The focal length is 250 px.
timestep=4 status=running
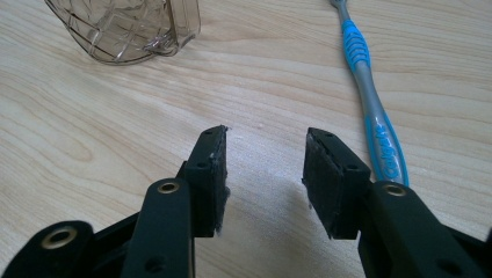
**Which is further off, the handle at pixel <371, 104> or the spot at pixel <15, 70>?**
spot at pixel <15, 70>

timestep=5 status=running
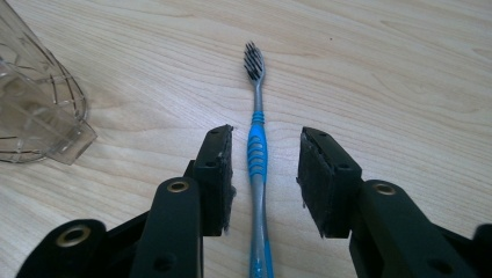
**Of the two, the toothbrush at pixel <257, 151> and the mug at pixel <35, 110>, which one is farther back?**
toothbrush

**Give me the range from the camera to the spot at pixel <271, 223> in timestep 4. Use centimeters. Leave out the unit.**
11.1

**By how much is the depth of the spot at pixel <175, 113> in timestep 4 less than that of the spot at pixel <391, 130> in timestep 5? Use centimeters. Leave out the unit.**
2.9

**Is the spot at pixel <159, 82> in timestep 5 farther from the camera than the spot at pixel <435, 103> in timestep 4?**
Yes

